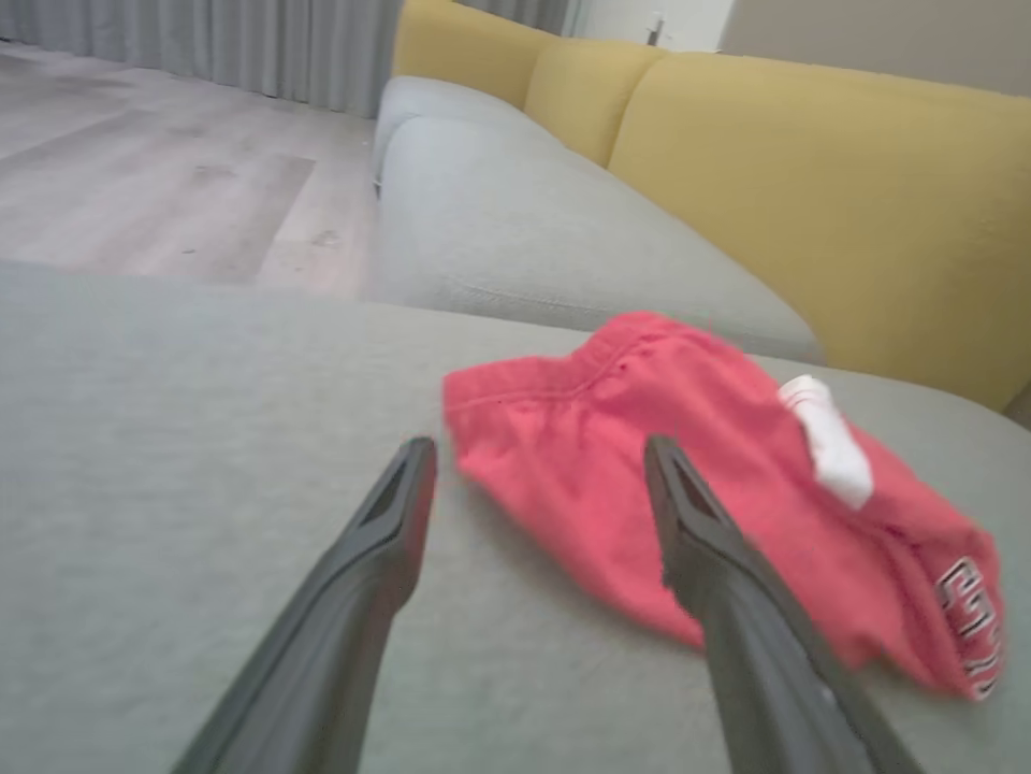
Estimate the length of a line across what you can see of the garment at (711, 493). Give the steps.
Real size ≈ 22.1 cm
Edges: (445, 380), (1003, 618)
Size in the image = √((1003 - 445)² + (618 - 380)²) = 607 px
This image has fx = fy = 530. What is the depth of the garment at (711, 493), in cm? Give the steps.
Depth = focal length × real size / size in the image = 530 × 22.1 / 607 = 19.3 cm
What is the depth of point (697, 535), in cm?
8.1
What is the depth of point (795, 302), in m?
0.824
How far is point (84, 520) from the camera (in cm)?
16.0
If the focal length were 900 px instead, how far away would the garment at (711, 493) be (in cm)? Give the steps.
Depth = focal length × real size / size in the image = 900 × 22.1 / 607 = 32.8 cm
